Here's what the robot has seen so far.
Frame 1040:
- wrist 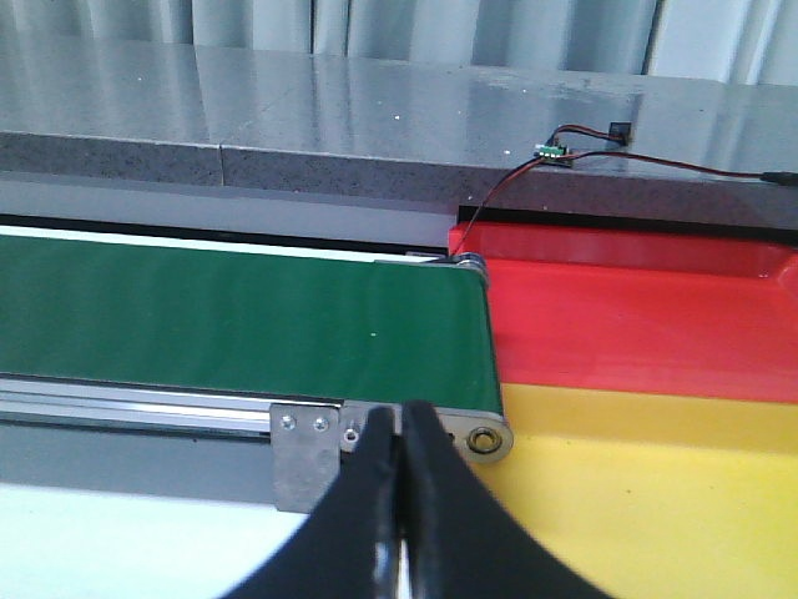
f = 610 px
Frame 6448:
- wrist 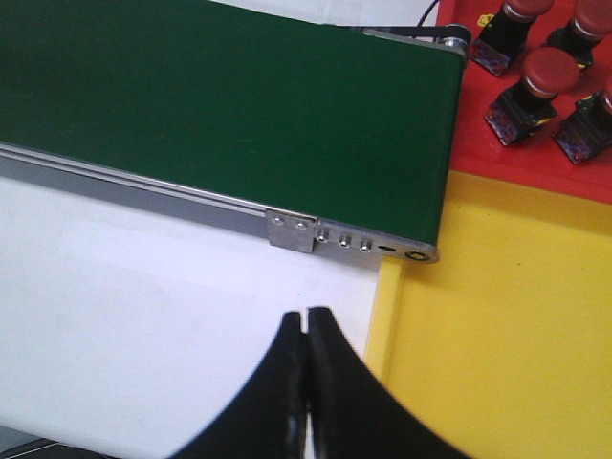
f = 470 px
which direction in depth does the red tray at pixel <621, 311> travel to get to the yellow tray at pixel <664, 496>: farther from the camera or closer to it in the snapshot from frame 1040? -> closer
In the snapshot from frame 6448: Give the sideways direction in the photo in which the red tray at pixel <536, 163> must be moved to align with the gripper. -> left
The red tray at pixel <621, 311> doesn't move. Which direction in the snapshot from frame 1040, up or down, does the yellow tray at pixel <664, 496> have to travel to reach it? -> up
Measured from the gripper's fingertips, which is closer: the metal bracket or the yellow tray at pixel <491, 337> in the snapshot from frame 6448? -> the metal bracket
